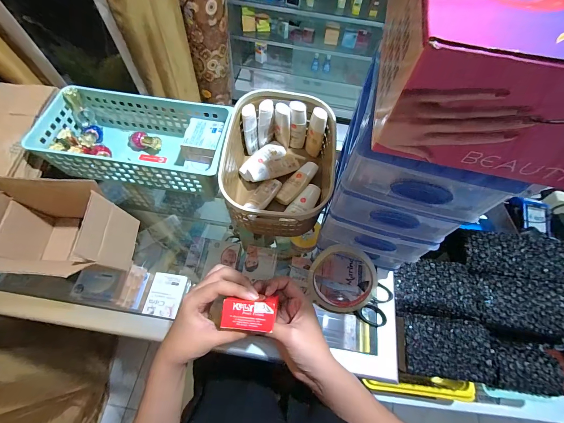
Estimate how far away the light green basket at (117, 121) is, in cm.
45.1
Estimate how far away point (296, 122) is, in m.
0.456
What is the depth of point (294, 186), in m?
0.446
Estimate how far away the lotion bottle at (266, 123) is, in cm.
45.8
